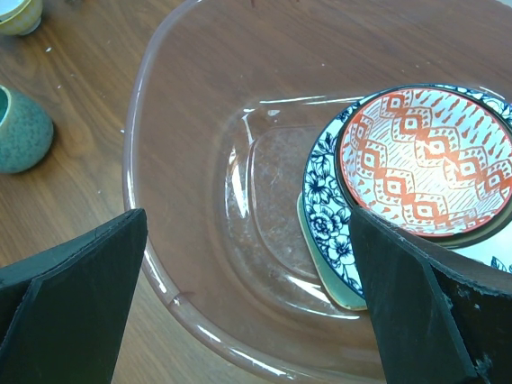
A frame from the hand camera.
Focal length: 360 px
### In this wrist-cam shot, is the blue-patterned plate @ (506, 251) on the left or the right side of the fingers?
It's right for the blue-patterned plate @ (506, 251).

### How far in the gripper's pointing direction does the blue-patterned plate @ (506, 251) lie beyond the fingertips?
Roughly 0.047 m.

